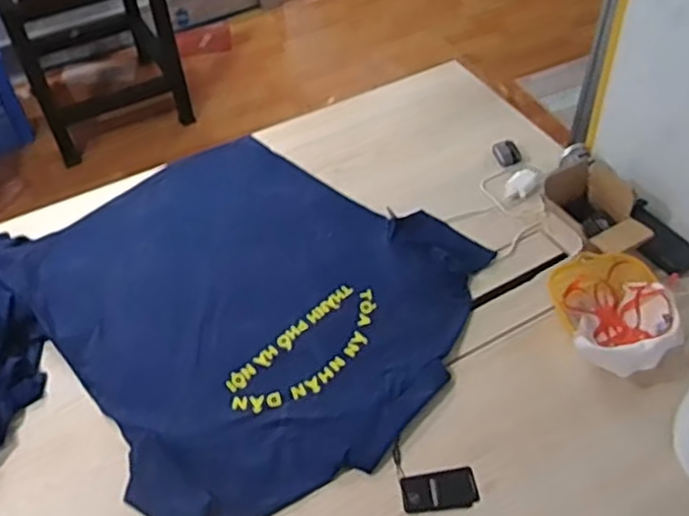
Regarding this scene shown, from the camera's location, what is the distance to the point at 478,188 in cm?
128.0

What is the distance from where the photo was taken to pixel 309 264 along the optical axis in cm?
119.7

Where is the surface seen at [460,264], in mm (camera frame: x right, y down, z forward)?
(195, 10, 1170)

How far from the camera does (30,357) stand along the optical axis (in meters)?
1.075

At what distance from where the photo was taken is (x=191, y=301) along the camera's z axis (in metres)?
1.153

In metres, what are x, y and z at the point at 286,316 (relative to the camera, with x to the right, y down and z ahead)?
(-0.092, 0.093, 1.125)

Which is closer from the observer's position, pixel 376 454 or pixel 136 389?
pixel 376 454

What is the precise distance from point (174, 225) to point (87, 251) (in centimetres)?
15.5

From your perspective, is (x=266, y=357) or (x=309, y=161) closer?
(x=266, y=357)

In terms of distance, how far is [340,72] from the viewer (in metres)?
2.842

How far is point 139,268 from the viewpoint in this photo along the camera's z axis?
1209mm

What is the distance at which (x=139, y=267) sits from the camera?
120.9cm

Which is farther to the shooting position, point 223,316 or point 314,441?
point 223,316

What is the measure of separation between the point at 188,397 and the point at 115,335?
0.172 meters

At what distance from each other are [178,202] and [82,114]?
1355mm

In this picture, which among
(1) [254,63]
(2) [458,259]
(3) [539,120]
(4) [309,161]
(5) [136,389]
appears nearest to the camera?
(5) [136,389]

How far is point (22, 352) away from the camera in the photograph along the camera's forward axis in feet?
3.526

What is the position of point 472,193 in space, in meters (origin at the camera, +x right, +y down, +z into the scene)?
(0.235, -0.119, 1.276)

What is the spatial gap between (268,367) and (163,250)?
1.046ft

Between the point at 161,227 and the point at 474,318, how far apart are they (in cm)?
58.2

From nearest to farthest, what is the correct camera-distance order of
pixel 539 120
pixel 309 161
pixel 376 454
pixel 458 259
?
1. pixel 376 454
2. pixel 458 259
3. pixel 309 161
4. pixel 539 120

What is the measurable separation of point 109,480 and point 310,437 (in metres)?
0.271

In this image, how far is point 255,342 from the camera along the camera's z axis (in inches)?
43.20
